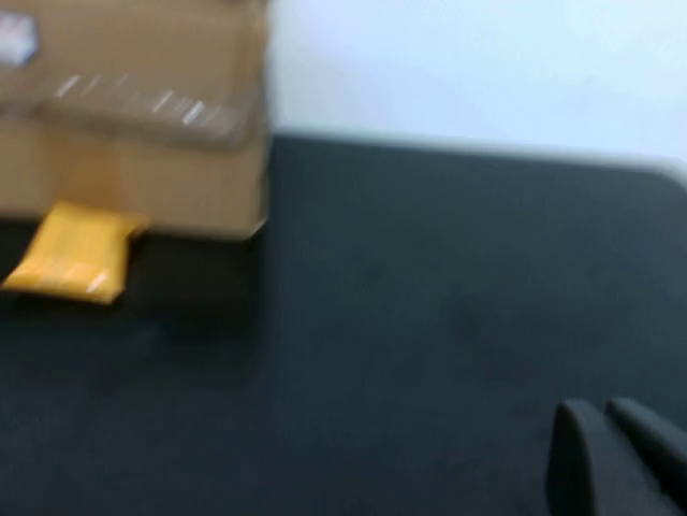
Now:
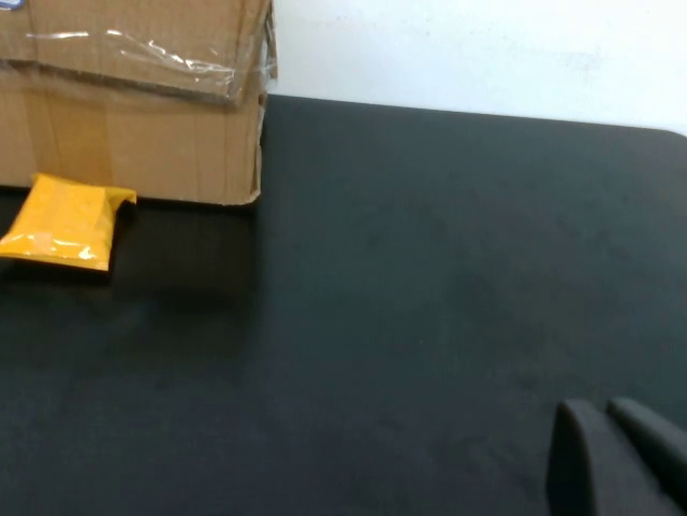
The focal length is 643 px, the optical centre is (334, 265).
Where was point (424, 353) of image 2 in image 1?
[417, 385]
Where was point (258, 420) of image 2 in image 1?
[256, 451]
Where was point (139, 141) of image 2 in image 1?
[147, 177]
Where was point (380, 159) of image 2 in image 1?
[379, 191]
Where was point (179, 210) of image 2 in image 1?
[185, 241]
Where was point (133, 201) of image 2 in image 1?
[140, 233]
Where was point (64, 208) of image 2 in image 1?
[75, 241]
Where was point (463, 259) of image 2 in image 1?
[457, 291]
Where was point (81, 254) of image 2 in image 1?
[90, 286]
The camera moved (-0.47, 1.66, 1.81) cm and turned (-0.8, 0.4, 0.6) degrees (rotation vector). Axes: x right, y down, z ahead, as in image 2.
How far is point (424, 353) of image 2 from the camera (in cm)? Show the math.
In image 1: (417, 385)
Lens distortion: small
Corrected for the turn = (417, 385) rotated by (0.8, -0.4, -0.6) degrees = (413, 375)
Shift in y = 375 - 353 = 22 px
Pixels from centre = 375 - 265 = 110 px
Depth = (focal length * move down - pixels from centre * move ahead) / shift = (643 * 1.66 - 110 * 1.81) / 22 = (1067.38 - 199.1) / 22 = 868.28 / 22 = 39.5 cm
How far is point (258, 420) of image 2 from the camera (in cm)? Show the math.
In image 1: (256, 451)
Lens distortion: small
Corrected for the turn = (256, 451) rotated by (0.8, -0.4, -0.6) degrees = (254, 442)
Shift in y = 442 - 420 = 22 px
Pixels from centre = 442 - 265 = 177 px
Depth = (focal length * move down - pixels from centre * move ahead) / shift = (643 * 1.66 - 177 * 1.81) / 22 = (1067.38 - 320.37) / 22 = 747.01 / 22 = 34.0 cm
